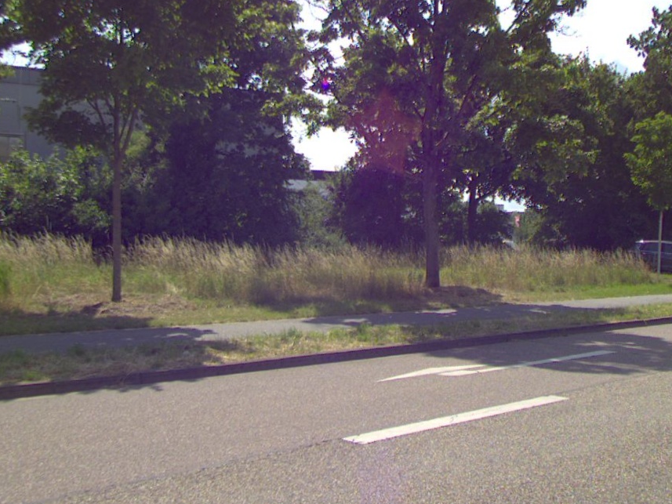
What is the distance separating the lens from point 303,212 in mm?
33938

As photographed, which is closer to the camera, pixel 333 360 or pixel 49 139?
pixel 333 360

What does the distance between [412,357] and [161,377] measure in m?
3.77

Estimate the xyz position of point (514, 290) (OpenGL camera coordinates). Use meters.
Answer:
(5.15, -1.07, -22.49)

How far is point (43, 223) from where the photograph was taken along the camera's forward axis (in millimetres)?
25407

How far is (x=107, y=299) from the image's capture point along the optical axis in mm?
15189

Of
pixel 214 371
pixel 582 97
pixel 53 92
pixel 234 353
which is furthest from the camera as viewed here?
pixel 582 97

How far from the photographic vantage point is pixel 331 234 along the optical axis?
108 feet

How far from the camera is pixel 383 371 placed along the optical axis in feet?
32.0

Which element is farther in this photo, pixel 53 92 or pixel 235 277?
pixel 235 277

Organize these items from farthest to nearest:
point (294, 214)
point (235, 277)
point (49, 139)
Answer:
point (294, 214)
point (235, 277)
point (49, 139)

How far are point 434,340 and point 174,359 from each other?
14.3 feet

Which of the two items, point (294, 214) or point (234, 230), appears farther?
point (294, 214)

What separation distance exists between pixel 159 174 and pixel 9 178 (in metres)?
8.01

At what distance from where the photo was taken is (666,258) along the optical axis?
119 ft

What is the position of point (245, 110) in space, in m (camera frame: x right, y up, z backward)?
(-3.46, 5.21, -29.70)

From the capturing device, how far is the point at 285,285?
17478 millimetres

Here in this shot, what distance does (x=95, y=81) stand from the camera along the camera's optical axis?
1363 cm

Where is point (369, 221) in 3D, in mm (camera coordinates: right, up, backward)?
(1762, 1515, -40463)

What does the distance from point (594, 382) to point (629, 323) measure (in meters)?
7.83

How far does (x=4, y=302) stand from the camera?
13.3 metres

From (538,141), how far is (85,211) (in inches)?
577

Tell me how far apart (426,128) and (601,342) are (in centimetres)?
1032
